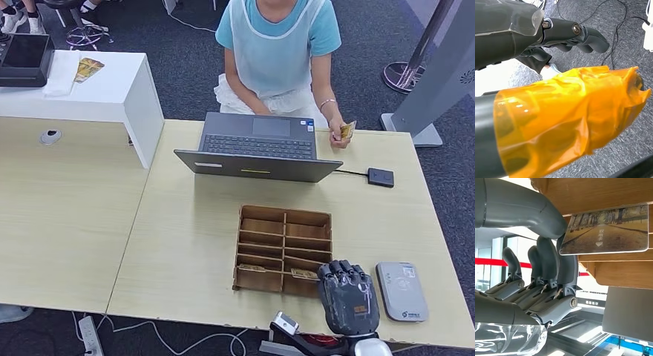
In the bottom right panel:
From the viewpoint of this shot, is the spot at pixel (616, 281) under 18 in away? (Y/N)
Y
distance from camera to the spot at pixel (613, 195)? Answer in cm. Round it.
11 cm
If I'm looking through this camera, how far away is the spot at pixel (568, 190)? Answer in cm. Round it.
13 cm
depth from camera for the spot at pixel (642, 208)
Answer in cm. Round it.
10 cm
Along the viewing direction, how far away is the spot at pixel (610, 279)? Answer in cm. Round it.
22 cm
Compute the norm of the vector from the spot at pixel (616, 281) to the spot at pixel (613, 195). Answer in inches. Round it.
5 in
